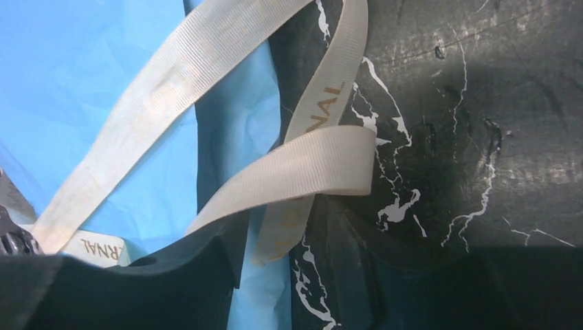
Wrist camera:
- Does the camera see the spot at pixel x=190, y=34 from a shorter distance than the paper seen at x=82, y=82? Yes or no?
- Yes
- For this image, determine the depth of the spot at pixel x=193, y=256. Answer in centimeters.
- About 7.7 cm
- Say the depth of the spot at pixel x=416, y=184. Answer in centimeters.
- About 13.2 cm
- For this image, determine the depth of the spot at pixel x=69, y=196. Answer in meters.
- About 0.179 m
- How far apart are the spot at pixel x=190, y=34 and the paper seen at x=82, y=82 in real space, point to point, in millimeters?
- About 73 mm
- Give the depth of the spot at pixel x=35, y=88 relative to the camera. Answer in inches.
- About 6.4 in
